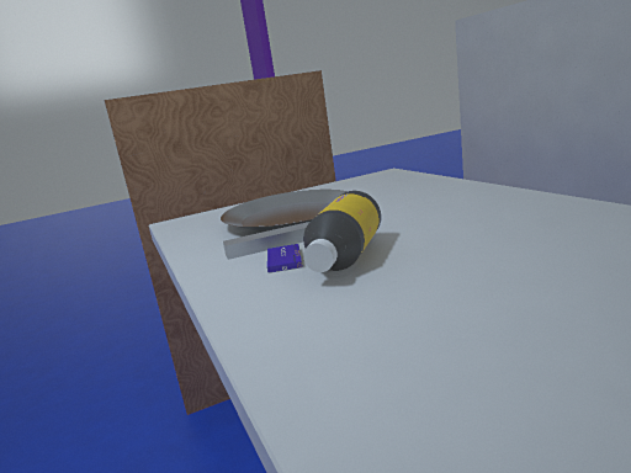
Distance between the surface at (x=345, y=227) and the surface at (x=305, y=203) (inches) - 13.1 inches
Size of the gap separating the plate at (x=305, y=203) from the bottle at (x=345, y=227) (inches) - 2.1 inches
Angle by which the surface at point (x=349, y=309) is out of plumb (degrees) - 90 degrees
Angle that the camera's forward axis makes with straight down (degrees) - 73 degrees
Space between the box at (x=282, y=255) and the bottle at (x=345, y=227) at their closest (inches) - 0.6 inches
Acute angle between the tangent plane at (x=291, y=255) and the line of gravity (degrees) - 89 degrees
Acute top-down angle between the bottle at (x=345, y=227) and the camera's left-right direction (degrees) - 71 degrees
